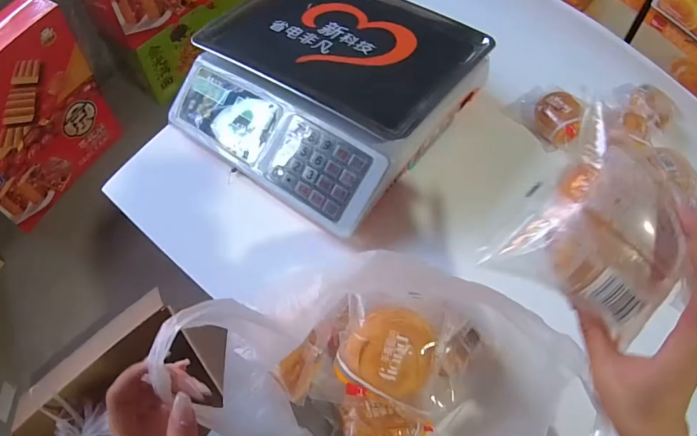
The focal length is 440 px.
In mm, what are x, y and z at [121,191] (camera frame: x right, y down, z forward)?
(-323, -47, 571)

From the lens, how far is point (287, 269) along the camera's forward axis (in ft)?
1.674

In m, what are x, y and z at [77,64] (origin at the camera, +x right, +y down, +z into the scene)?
(-0.679, -0.420, 0.923)

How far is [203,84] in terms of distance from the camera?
56.8 cm

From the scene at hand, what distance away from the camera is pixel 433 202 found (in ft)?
1.767

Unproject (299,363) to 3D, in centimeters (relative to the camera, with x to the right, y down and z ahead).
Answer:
(-4.2, 12.5, 36.2)

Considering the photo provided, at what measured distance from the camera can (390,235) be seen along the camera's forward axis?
51.7 cm

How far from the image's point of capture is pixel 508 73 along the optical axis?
2.269 feet

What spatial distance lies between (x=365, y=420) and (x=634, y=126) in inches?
21.74

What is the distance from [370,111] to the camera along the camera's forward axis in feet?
1.569

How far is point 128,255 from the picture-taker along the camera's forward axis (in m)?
0.874

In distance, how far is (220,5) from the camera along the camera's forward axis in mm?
1166

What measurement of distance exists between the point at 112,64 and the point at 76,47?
33.7cm

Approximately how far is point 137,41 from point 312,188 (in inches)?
34.65

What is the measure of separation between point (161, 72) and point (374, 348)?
3.664 ft

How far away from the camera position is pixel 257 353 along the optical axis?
1.000 ft
